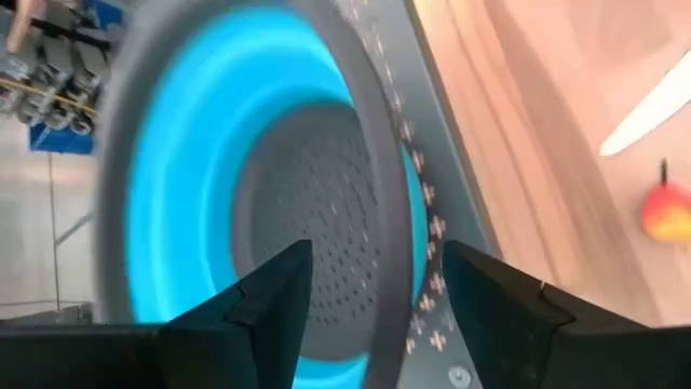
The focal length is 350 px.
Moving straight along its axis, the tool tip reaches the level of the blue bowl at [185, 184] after 10 centimeters.
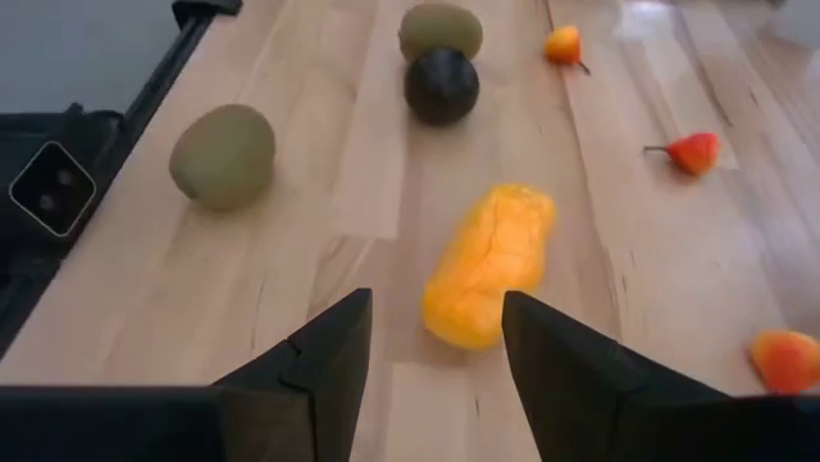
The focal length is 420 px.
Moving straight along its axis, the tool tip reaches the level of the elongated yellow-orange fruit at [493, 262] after 9 centimeters.
